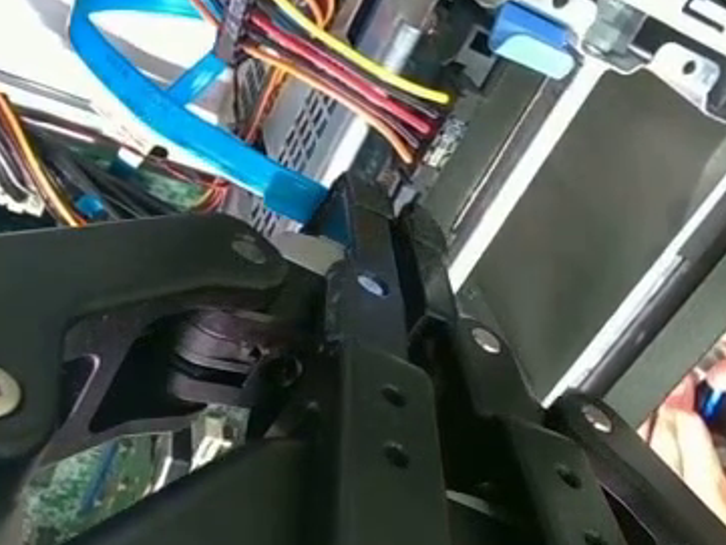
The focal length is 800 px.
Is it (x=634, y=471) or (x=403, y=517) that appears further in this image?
(x=634, y=471)

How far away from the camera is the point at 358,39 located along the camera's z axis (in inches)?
7.82

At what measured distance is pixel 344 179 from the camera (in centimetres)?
15.1

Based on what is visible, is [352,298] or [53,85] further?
[53,85]

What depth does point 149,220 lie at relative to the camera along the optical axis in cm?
10.4

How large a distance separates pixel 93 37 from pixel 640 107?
15.9 cm

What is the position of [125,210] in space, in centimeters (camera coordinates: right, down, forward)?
(-8.1, -2.1, 26.9)

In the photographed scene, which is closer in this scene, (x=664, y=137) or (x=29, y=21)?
(x=664, y=137)

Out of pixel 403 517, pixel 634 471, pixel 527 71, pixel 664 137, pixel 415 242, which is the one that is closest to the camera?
pixel 403 517

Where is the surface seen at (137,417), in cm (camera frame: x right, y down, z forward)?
(-3.0, 1.9, 10.4)

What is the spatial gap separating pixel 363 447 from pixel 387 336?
0.095 ft

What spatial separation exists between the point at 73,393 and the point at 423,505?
0.142 ft

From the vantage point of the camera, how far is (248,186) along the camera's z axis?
0.151 m

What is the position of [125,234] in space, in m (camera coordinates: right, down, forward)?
(-0.030, -0.005, 0.099)

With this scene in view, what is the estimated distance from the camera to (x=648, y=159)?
0.230 m

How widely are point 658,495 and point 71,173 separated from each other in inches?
8.33

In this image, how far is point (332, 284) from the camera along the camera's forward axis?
11.7 cm

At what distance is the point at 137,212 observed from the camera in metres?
0.267

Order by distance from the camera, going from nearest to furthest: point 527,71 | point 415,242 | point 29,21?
point 415,242 < point 527,71 < point 29,21

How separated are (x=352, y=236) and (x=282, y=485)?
5.7 cm

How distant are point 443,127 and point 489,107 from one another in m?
0.017

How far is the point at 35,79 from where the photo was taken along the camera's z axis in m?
0.305

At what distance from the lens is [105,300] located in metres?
0.087
